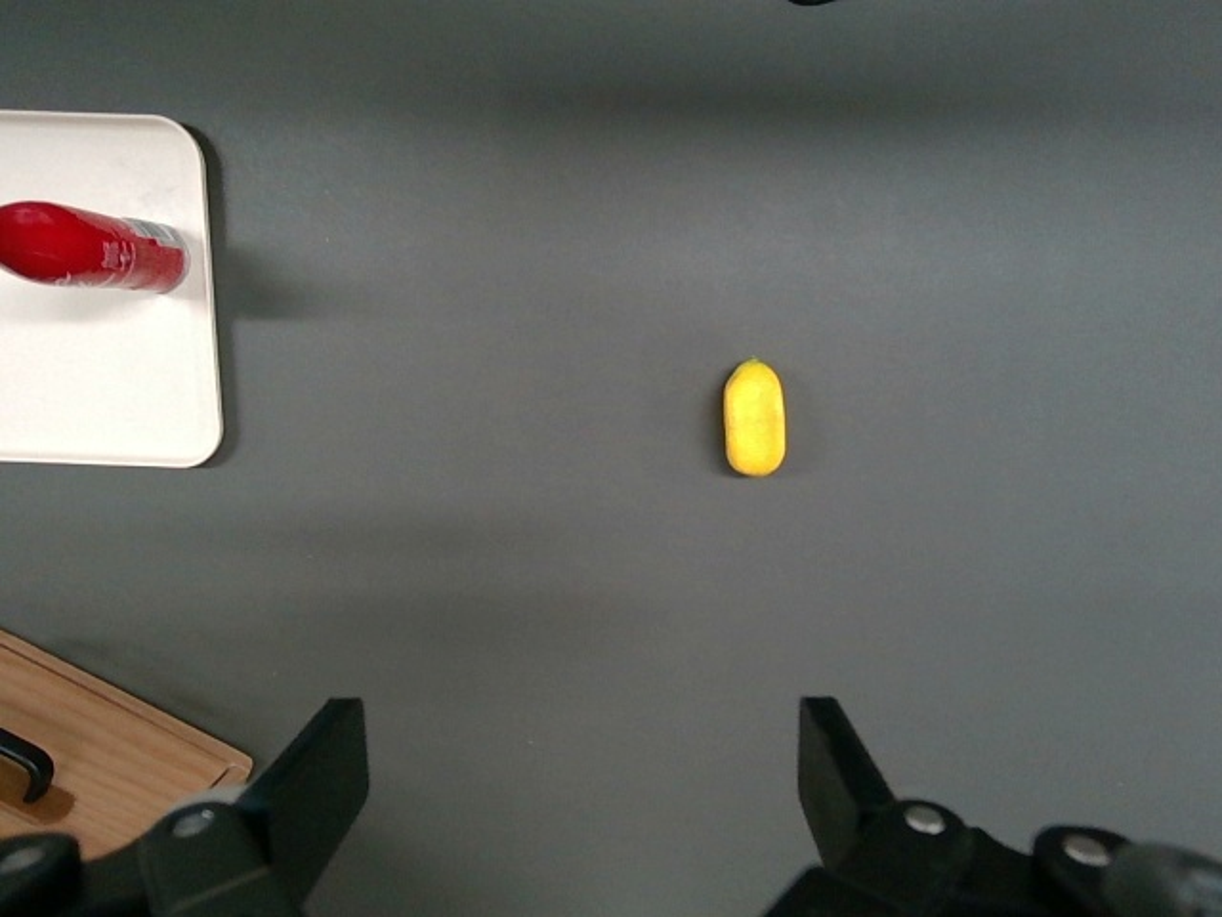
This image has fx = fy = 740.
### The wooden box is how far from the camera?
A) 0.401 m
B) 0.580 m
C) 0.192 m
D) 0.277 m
B

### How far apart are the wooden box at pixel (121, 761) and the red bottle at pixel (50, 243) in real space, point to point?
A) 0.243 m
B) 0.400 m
B

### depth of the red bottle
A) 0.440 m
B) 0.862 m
A

